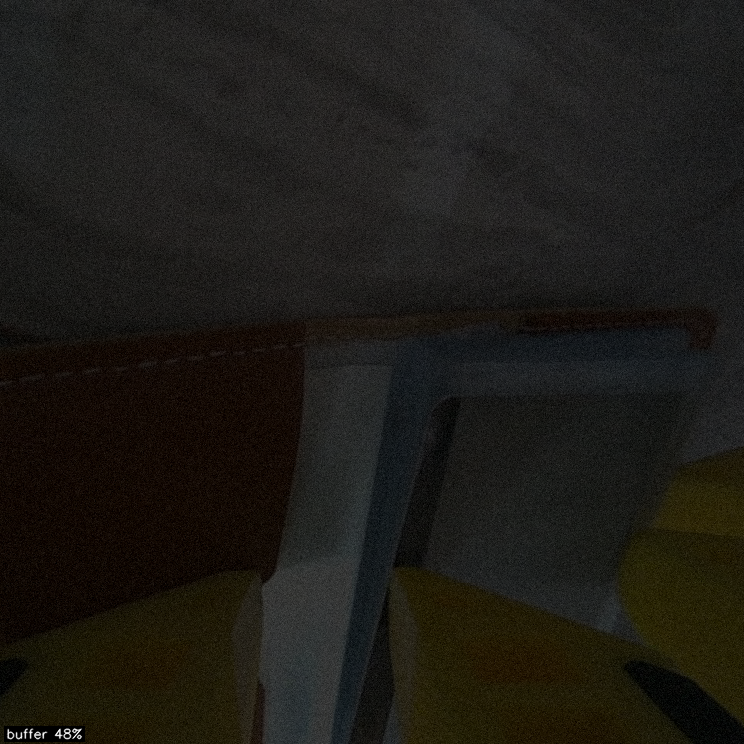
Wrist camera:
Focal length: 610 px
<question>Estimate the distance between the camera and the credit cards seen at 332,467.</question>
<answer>9.0 cm.</answer>
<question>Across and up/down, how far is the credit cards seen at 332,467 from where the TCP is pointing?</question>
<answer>0.1 cm right / 2.0 cm up.</answer>
